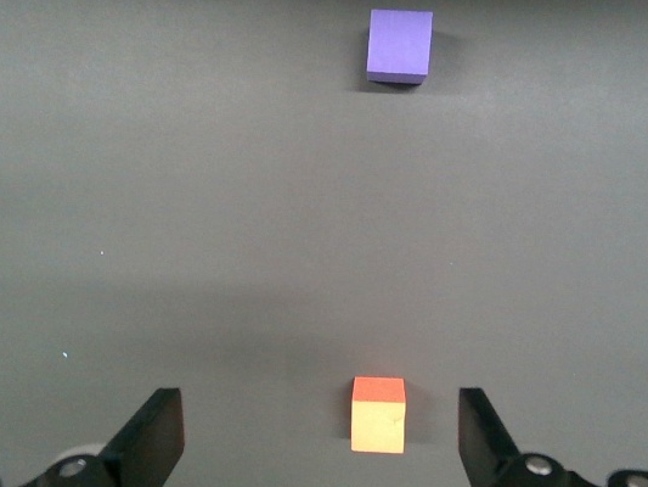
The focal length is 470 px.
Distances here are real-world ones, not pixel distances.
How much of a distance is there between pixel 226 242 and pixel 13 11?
1.195 feet

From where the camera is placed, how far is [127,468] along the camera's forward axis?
0.394 ft

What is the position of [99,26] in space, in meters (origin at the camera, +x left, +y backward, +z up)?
(0.260, -0.547, 0.252)

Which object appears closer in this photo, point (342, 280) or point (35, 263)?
point (342, 280)

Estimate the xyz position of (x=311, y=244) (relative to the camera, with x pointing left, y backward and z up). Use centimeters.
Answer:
(1.4, -56.5, -0.1)

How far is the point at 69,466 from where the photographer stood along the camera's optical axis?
11.0 cm

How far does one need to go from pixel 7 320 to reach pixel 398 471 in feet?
1.792

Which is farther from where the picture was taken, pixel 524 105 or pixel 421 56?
pixel 524 105

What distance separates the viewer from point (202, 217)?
1.884 feet

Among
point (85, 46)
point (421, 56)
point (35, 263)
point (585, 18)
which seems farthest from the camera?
point (35, 263)

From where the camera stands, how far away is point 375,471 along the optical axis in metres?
0.610

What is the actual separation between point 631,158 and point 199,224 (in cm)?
50.4

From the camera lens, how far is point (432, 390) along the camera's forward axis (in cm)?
58.2

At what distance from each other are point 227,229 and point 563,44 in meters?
0.433

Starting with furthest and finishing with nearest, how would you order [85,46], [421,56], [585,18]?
[85,46], [585,18], [421,56]

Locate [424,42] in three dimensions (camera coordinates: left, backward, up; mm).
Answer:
(-100, -456, 199)

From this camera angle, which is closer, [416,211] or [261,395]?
[416,211]

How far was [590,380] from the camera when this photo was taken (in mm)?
557

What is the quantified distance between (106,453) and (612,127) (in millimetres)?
567

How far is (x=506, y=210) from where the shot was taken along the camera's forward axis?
1.750ft

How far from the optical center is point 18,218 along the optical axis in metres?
0.601

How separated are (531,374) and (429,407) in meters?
0.131

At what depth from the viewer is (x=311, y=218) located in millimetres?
560
